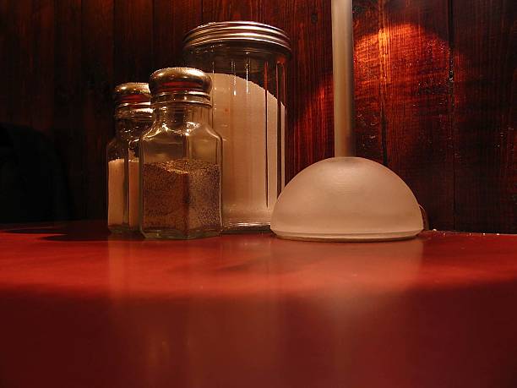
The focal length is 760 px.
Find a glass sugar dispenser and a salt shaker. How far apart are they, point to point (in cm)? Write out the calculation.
Glass sugar dispenser: pixel (246, 112), depth ~ 48.4 cm
Salt shaker: pixel (180, 159), depth ~ 44.2 cm
Difference in the image plane ~ 4.9 cm
Depth difference = 48.4 - 44.2 = 4.2 cm
Straight-line distance = sqrt(difference in the image plane**2 + depth difference**2) = sqrt(4.9**2 + 4.2**2) = 6.5 cm
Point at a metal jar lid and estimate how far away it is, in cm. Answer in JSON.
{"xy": [238, 35], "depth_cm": 47.5}
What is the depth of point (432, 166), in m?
0.51
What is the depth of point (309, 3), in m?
0.57
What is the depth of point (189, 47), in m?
0.49
